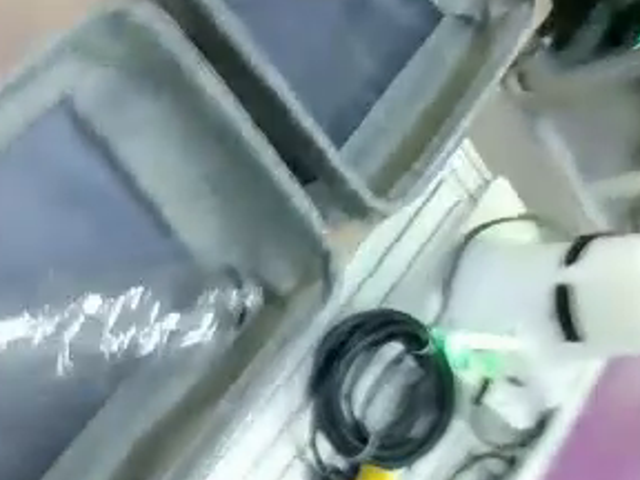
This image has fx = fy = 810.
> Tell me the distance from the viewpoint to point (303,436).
~0.725 m
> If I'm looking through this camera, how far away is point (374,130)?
~0.614 m
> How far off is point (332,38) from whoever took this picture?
~0.602 m
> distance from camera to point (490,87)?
~0.589 m
